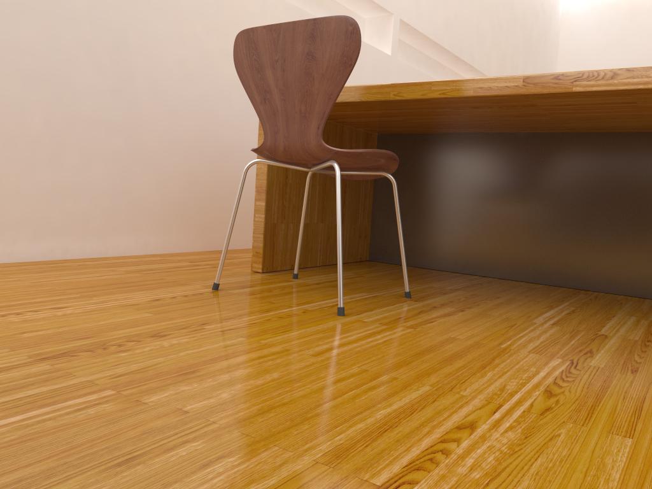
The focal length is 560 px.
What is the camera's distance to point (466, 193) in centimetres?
224

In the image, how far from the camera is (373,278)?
1965 millimetres

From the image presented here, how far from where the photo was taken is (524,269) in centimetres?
213

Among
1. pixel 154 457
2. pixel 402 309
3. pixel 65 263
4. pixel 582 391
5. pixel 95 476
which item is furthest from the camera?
pixel 65 263

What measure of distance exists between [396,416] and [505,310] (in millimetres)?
890

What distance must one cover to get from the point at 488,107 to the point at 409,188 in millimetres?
774

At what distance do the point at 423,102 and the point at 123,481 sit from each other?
133cm

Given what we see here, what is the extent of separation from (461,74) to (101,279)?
4404 millimetres

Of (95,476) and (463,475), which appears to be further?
(463,475)

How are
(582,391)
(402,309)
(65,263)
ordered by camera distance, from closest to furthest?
(582,391) < (402,309) < (65,263)

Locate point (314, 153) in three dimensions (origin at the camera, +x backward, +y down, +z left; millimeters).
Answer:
(-1405, -226, 29)

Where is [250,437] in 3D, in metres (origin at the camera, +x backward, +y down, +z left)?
(-0.63, 0.22, 0.08)

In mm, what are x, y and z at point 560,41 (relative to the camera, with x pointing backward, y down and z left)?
(-7215, -2599, -2998)

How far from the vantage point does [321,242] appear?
2.19 metres

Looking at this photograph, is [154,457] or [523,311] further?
[523,311]

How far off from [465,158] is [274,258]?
0.88m

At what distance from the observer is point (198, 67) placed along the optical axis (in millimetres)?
2340

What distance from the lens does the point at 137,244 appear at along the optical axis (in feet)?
7.14

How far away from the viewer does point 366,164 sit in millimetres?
1472

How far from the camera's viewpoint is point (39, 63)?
1798 mm

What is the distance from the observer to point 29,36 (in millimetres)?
1763

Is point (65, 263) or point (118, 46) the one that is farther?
point (118, 46)

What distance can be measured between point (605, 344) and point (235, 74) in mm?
1920
